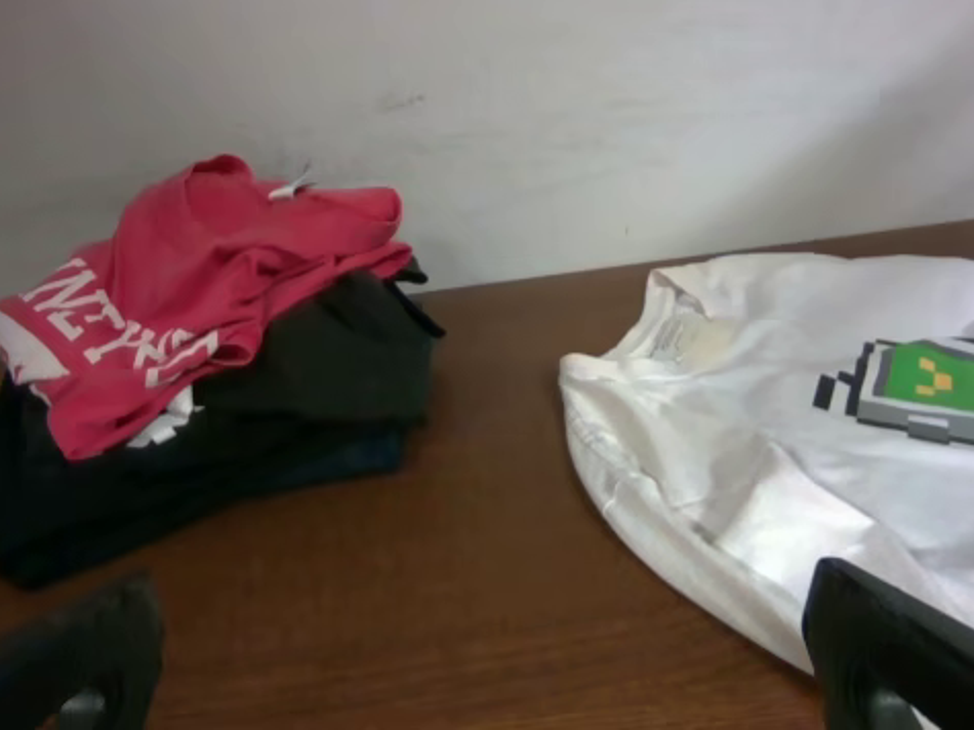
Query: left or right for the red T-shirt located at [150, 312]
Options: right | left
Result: left
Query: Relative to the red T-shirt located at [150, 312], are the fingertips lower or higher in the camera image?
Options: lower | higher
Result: lower
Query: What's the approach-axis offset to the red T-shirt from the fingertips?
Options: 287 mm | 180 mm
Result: 287 mm
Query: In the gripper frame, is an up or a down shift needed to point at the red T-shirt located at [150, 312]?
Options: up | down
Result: down
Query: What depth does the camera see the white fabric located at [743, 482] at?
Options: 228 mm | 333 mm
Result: 333 mm
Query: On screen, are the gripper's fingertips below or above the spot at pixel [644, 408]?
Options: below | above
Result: below
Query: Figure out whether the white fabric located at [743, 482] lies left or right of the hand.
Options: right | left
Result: right
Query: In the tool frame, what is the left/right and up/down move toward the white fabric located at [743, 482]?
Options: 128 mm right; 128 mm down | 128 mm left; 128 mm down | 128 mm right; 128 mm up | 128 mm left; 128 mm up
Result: 128 mm right; 128 mm down
